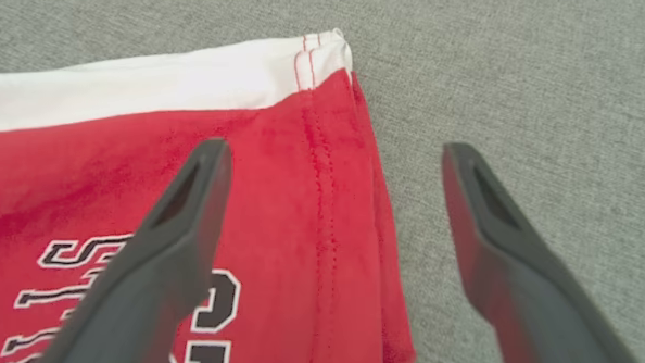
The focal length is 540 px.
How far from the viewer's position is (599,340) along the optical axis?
0.222ft

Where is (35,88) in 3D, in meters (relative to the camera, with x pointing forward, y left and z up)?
(0.172, 0.095, 0.030)

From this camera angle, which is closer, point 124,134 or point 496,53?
point 124,134

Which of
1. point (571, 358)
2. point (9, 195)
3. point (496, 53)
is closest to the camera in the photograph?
point (571, 358)

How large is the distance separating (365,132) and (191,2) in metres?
0.09

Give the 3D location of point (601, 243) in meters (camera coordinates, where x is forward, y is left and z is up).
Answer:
(0.171, -0.087, -0.019)

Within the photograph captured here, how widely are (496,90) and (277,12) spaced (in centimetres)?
9.0

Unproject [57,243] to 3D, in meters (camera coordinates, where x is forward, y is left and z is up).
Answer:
(0.156, 0.076, -0.018)

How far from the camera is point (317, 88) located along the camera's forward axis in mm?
175

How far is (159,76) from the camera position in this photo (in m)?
0.18

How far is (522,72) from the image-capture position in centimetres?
20.0

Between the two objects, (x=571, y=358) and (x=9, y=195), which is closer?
(x=571, y=358)

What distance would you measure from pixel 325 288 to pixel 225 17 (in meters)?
0.12

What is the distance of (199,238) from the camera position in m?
0.09

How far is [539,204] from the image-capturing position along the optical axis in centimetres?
17.6

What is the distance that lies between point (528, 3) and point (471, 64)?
47 millimetres

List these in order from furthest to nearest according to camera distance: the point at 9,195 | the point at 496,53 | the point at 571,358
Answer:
the point at 496,53
the point at 9,195
the point at 571,358

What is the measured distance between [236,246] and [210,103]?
0.05 meters

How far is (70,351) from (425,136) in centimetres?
14.2

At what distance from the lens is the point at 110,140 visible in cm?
16.4

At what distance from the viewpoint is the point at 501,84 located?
0.647ft

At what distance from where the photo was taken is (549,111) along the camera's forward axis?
0.631ft
